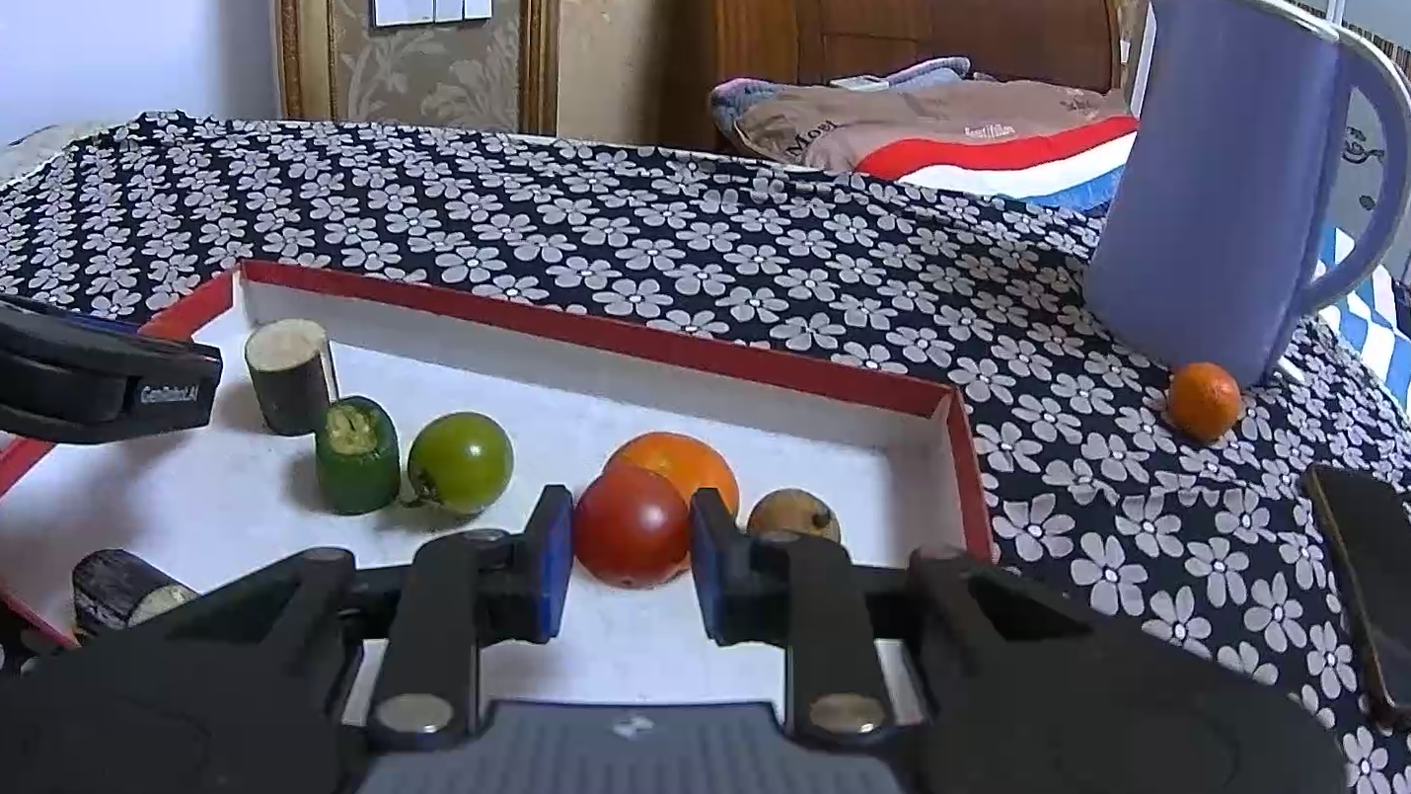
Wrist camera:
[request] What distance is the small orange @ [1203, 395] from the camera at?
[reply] 28.7 cm.
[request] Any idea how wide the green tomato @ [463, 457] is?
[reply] 3.3 cm.
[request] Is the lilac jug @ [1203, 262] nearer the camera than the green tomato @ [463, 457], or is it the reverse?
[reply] The green tomato.
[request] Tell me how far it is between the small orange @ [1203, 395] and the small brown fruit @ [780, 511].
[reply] 25.5 cm.
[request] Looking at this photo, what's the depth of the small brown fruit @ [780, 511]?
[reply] 21.3 cm.
